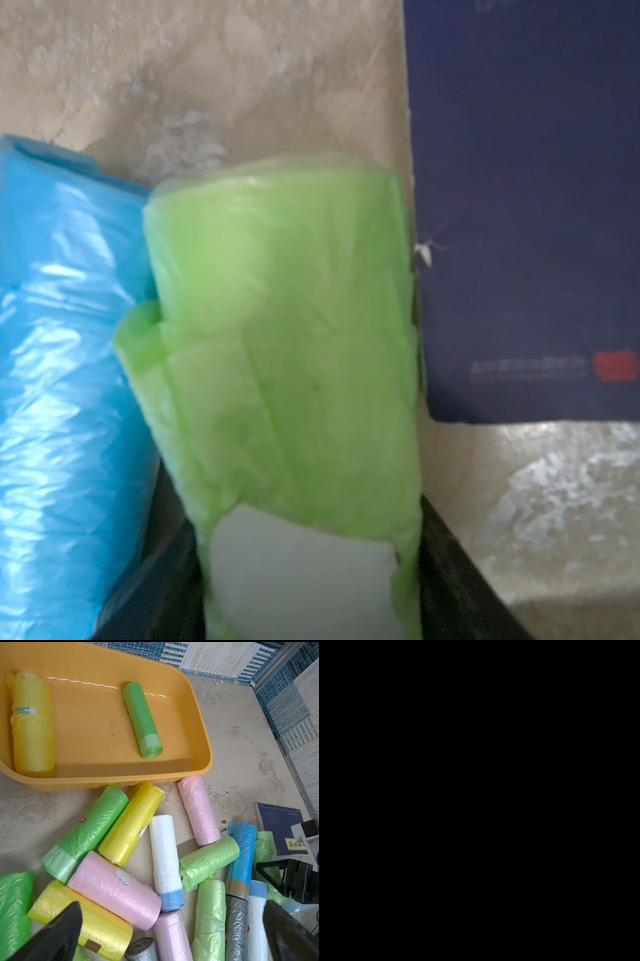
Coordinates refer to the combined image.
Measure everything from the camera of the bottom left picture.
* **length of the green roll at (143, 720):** 15.1 cm
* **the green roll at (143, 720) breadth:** 4.2 cm
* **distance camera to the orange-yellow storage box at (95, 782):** 26.4 cm
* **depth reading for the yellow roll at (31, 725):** 26.5 cm
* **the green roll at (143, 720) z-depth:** 36.0 cm
